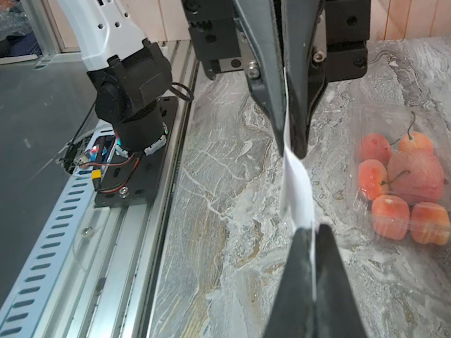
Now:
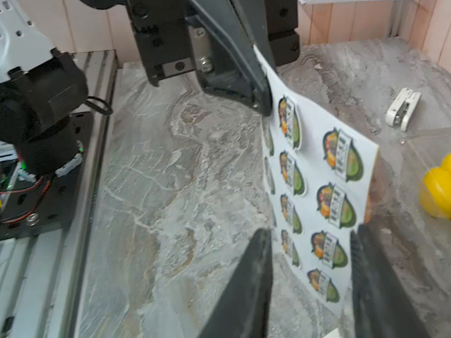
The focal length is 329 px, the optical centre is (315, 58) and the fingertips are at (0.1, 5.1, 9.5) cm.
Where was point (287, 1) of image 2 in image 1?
[357, 8]
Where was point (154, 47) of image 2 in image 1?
[207, 43]
